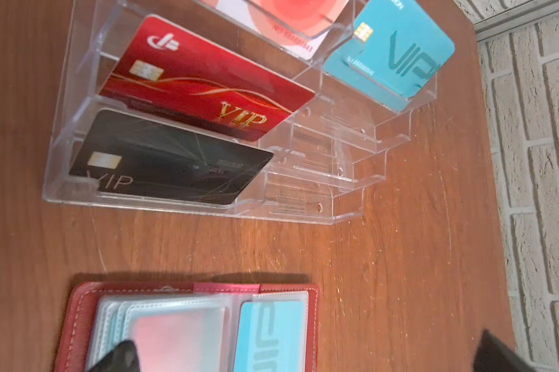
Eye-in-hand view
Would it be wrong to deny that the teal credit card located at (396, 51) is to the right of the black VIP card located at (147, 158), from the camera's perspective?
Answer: Yes
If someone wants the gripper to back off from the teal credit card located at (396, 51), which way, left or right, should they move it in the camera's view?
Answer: Left
